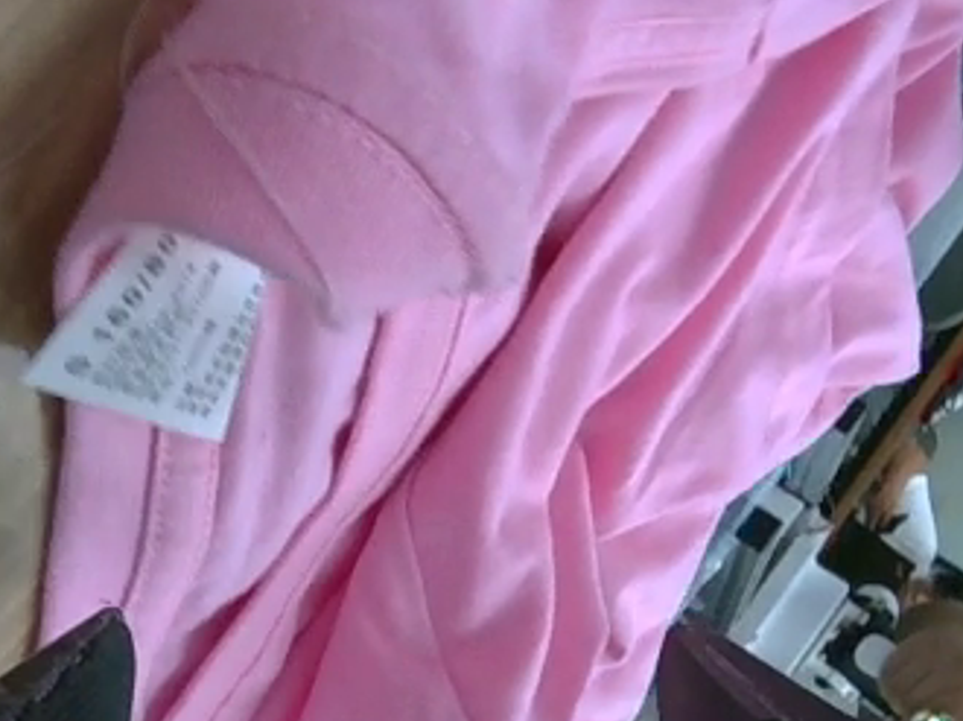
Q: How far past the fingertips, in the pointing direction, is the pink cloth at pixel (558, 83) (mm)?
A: 53
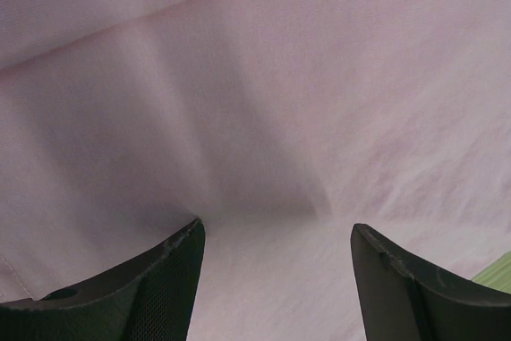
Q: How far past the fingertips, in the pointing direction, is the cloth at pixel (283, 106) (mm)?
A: 37
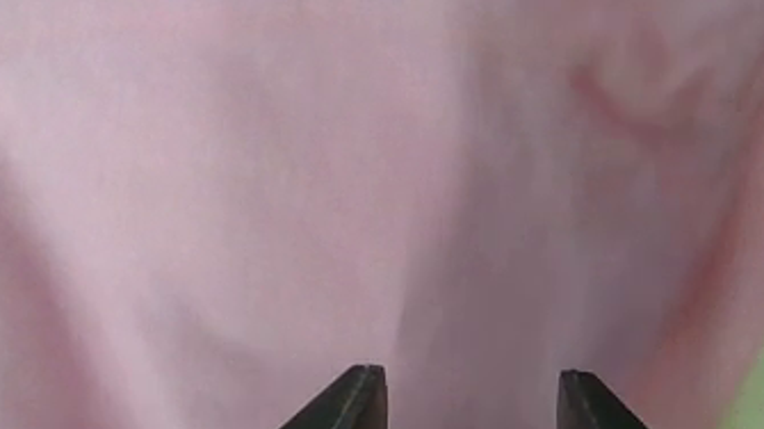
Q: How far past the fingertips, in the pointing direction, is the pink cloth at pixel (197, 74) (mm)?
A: 54
